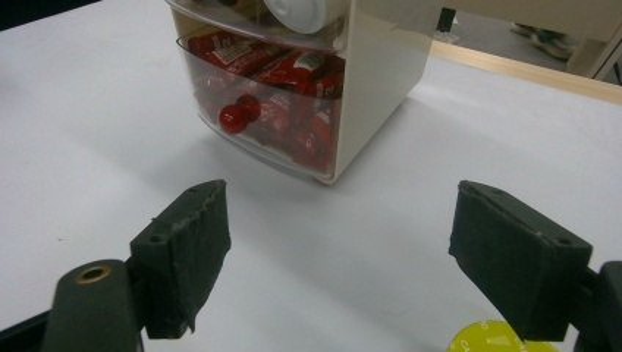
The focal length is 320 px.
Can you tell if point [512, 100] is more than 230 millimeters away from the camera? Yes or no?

yes

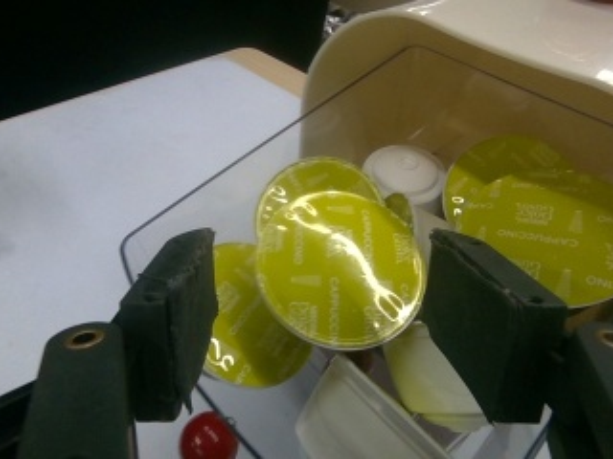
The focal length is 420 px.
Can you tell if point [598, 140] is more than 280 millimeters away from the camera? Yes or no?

no

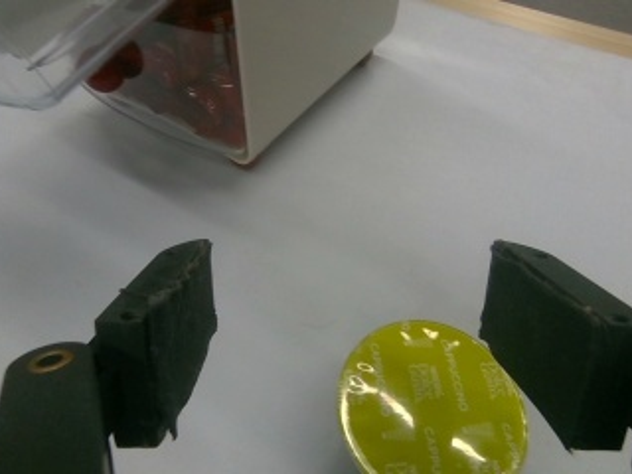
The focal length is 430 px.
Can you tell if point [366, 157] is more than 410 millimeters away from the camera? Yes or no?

no

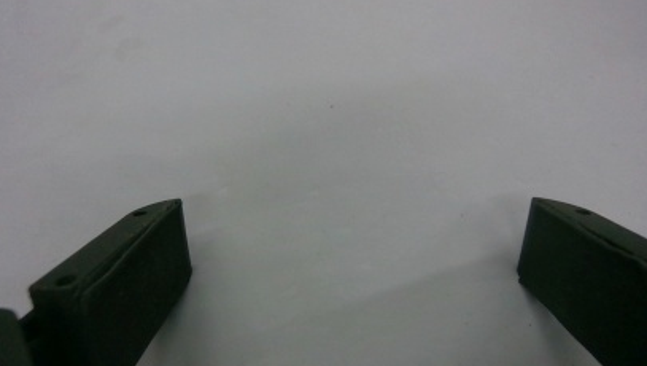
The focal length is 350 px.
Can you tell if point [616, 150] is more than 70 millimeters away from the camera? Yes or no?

yes

